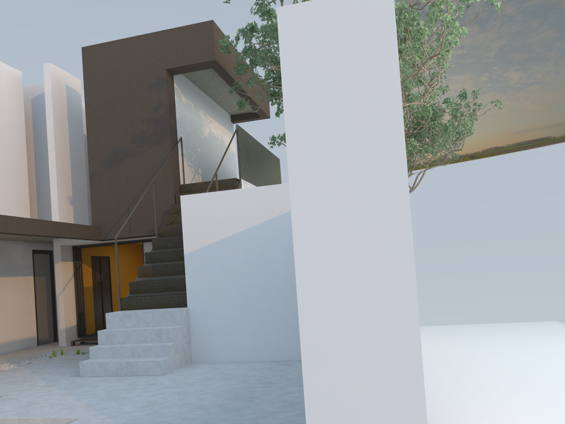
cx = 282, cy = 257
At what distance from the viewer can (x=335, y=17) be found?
2012 mm

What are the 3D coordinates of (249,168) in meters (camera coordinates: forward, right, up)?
(9.65, -0.66, 1.78)

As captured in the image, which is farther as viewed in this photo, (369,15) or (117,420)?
(117,420)

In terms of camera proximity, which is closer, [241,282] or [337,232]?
[337,232]

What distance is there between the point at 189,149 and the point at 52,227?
10.1 ft

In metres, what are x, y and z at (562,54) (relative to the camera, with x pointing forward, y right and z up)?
(16.06, 9.23, 6.71)

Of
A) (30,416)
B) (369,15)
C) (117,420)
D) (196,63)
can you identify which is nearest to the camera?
(369,15)

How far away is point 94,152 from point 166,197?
1783 mm

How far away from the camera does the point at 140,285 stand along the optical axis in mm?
7166

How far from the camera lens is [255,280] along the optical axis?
630cm

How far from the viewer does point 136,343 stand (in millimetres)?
6305

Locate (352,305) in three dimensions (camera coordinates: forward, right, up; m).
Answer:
(1.98, 0.28, -0.19)

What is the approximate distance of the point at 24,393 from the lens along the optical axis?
5.32 metres

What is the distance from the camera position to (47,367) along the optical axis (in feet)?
22.7

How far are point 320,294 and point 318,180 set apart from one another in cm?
47

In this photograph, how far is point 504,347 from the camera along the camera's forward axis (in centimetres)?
1007

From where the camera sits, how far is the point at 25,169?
10.2 meters

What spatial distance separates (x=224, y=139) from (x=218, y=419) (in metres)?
9.05

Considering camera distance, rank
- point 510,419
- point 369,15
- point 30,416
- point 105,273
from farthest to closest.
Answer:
point 105,273 > point 510,419 > point 30,416 > point 369,15

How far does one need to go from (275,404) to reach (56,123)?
849 cm

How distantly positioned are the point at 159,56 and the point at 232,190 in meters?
4.21

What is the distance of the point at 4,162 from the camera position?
9694 mm

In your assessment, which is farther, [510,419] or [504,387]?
[504,387]
